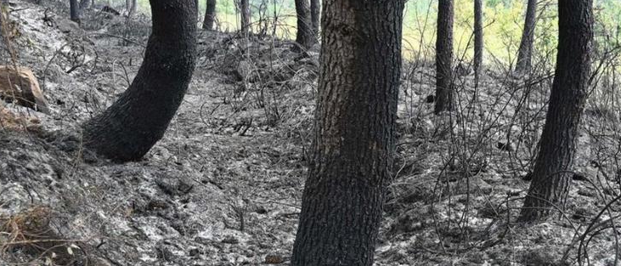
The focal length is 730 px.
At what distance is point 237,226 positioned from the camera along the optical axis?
4958 mm

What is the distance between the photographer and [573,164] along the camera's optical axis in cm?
483

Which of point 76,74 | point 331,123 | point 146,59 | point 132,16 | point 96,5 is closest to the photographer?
point 331,123

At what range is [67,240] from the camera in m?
3.30

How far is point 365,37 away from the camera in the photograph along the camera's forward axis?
258 cm

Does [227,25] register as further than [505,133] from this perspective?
Yes

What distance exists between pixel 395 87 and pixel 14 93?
151 inches

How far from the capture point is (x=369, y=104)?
103 inches

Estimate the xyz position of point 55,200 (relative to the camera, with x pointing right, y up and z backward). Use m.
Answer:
(-1.42, -0.39, -4.28)

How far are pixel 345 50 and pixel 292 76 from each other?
18.5 ft

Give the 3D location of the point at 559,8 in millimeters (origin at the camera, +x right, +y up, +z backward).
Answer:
(1499, 751, -4291)

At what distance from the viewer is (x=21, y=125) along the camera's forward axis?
5098 mm

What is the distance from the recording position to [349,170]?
2.66 meters

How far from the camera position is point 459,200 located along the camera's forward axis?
4.90 meters

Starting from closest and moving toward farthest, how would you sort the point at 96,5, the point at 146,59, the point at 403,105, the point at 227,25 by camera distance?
the point at 146,59, the point at 403,105, the point at 227,25, the point at 96,5

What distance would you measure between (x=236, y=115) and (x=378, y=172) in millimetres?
4938

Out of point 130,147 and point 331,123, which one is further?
point 130,147

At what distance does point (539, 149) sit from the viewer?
4823mm

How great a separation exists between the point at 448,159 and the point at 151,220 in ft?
6.50

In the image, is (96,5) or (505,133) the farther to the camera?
(96,5)

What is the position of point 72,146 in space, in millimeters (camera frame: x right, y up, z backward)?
(-1611, -97, -5217)

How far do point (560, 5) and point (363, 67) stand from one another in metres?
2.21

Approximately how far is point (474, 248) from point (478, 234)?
0.57 ft
